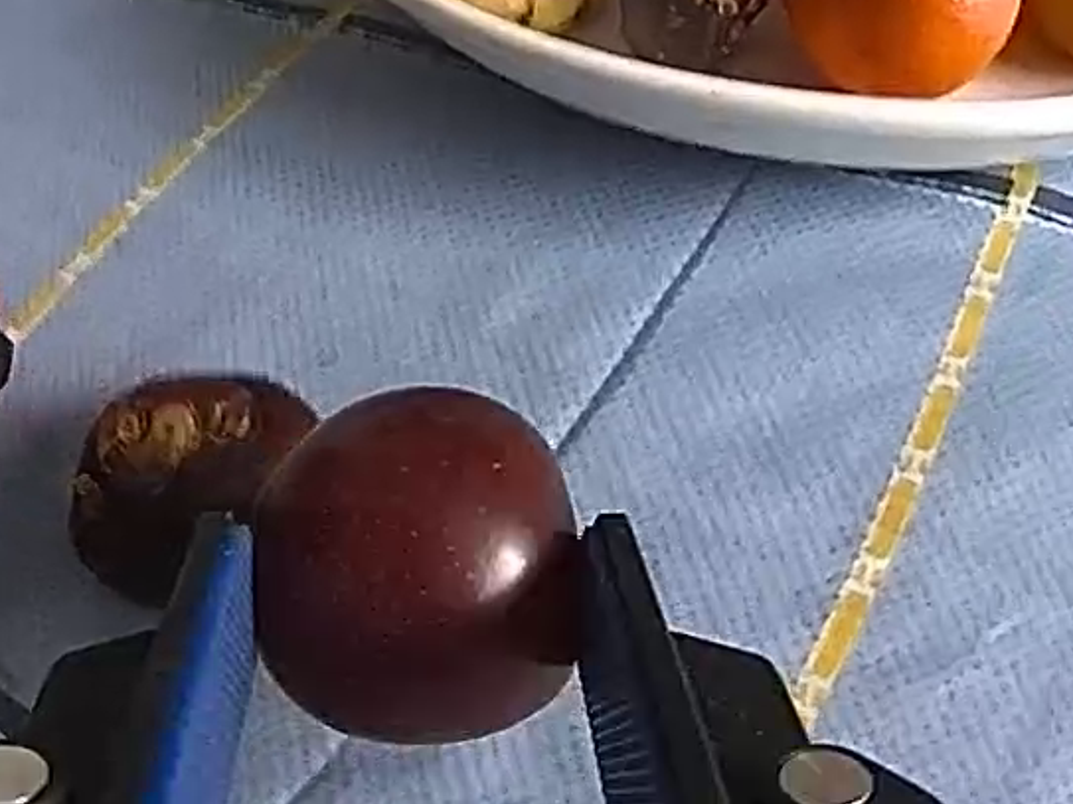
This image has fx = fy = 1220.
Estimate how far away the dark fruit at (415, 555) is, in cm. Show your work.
Physical span: about 3.8 cm
Edge pixels: (415, 388), (415, 743)
Span in pixels = 743 - 388 = 355 px
Depth = focal length * physical span / span in pixels = 1220 * 3.8 / 355 = 13.1 cm
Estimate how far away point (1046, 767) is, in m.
0.14
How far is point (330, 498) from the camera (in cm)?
12.2
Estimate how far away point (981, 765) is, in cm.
13.7
